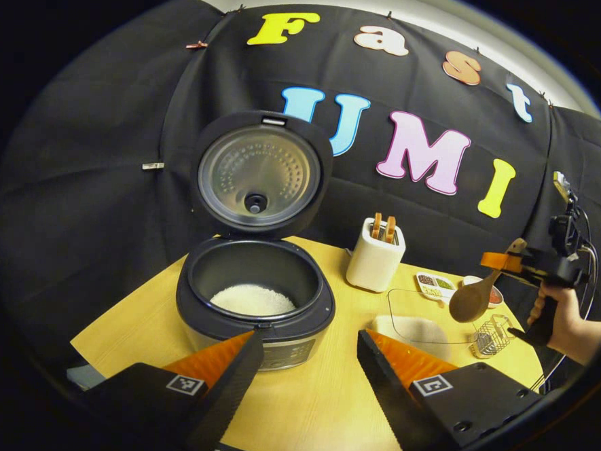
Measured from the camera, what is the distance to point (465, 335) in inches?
15.16

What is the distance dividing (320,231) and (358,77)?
2.356 ft

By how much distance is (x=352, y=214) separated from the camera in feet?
2.605

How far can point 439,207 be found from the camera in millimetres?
725

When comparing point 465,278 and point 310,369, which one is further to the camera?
point 465,278

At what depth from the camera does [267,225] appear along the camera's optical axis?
16.21 inches

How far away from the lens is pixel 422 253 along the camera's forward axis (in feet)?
2.592

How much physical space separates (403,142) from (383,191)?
0.736 ft

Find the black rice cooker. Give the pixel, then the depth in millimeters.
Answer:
(255,306), 375 millimeters

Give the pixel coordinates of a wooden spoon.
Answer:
[473, 298]

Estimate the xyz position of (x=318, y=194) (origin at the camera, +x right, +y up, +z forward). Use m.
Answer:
(0.032, 0.062, 0.380)

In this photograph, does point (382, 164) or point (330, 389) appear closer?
point (330, 389)

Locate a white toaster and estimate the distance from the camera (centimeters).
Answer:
[374, 259], 52.4 centimeters

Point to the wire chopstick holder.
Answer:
[489, 337]

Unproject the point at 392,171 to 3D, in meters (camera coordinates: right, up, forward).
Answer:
(0.335, 0.228, 0.721)

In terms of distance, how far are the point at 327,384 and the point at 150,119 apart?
1105 mm

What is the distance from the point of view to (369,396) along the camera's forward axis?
241mm

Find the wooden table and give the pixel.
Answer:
[307,409]

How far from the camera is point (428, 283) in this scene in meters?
0.621

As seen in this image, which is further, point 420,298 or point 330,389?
point 420,298

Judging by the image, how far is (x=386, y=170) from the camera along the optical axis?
2.379 ft

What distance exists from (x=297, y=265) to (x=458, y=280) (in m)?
0.714

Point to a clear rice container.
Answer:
[395,306]
